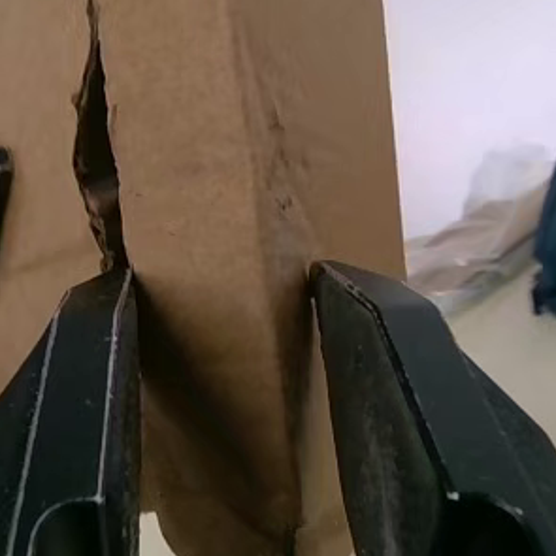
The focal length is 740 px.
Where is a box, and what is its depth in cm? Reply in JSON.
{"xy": [170, 53], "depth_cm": 9.6}
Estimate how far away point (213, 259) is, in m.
0.094
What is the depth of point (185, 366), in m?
0.098
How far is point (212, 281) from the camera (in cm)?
9.4
